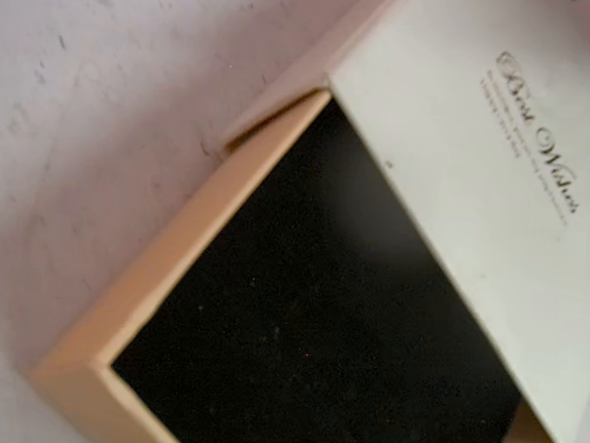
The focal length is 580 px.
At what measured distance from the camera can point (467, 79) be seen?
13.1cm

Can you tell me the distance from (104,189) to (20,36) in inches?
1.04

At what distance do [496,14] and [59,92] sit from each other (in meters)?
0.097

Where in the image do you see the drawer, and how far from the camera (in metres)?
[312, 378], 0.108 metres

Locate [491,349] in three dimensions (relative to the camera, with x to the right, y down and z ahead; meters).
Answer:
(0.046, 0.029, 0.135)

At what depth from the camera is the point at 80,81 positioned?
0.356 feet

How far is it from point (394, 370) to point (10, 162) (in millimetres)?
80

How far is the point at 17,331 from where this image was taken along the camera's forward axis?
0.092 meters

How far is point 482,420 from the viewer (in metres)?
0.129

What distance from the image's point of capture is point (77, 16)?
0.364ft

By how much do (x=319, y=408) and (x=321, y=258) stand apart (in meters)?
0.027

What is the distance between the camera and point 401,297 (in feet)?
0.406

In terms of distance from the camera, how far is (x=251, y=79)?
134 millimetres

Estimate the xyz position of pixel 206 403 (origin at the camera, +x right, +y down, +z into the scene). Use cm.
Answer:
(-1.5, 2.9, 9.5)

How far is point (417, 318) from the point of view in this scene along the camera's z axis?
0.411ft
